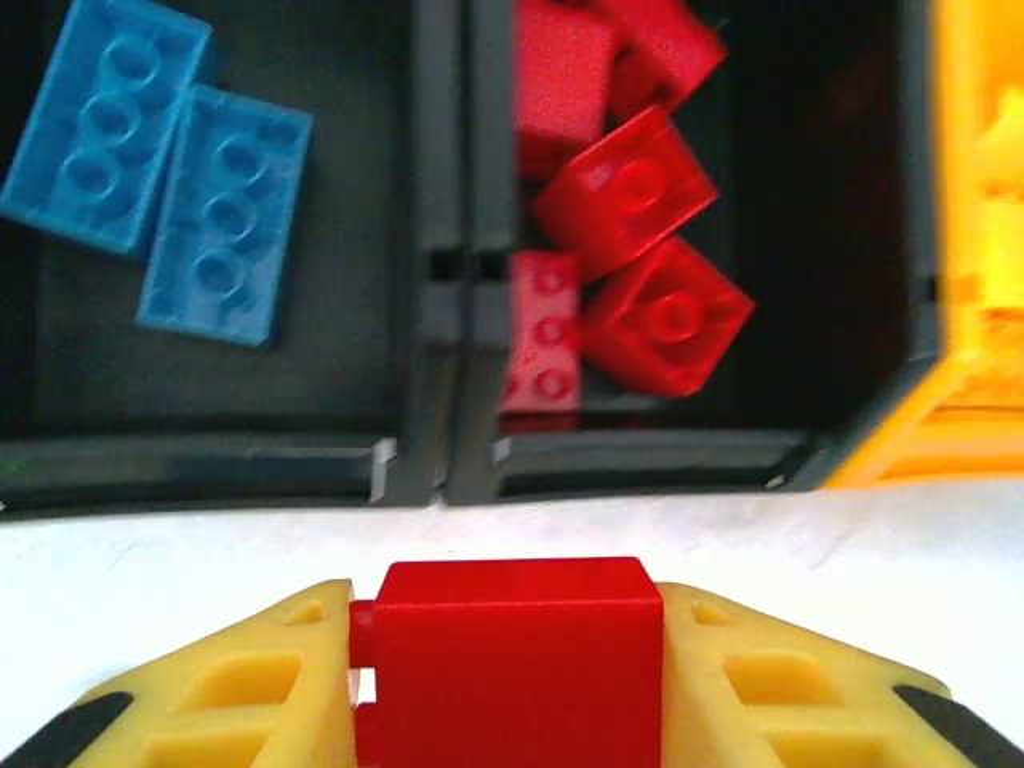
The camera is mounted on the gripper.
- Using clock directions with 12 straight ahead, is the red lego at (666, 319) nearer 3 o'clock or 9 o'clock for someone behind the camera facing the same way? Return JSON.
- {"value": "3 o'clock"}
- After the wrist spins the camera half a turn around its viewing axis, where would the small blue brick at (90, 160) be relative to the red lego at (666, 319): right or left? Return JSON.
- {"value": "right"}
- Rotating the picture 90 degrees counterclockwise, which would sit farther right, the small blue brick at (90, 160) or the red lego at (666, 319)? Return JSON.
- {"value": "the red lego"}
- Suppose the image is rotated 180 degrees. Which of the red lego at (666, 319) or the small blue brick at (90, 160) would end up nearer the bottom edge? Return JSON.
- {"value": "the small blue brick"}
